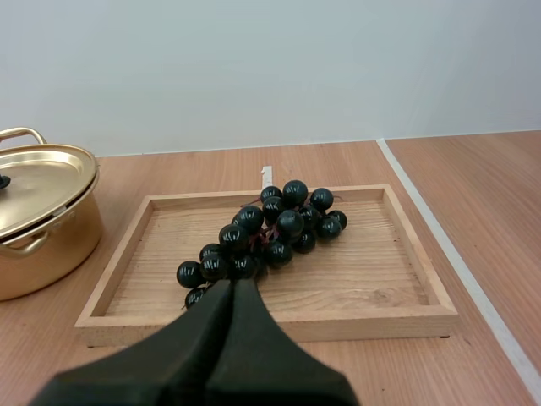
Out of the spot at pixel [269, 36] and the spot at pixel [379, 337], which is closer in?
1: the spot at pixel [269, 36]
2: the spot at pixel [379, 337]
2: the spot at pixel [379, 337]
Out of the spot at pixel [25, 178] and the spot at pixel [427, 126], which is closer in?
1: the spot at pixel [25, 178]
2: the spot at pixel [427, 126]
1: the spot at pixel [25, 178]
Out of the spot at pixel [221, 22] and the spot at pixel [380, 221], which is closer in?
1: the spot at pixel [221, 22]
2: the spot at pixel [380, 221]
2: the spot at pixel [380, 221]
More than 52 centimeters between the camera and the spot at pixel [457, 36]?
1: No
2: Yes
1: No
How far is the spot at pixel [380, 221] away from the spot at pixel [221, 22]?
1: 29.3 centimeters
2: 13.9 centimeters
1: 29.3 centimeters
